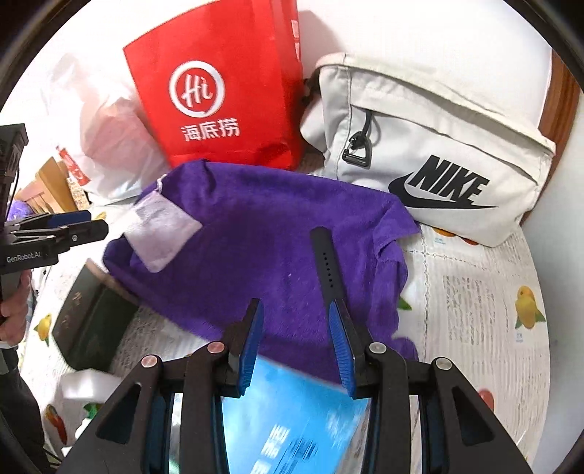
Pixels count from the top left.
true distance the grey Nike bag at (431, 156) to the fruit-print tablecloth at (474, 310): 17 centimeters
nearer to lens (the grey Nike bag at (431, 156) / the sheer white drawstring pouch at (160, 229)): the grey Nike bag
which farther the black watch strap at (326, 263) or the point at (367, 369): the black watch strap at (326, 263)
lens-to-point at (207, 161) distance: 31 centimeters
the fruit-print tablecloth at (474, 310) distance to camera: 18 centimeters
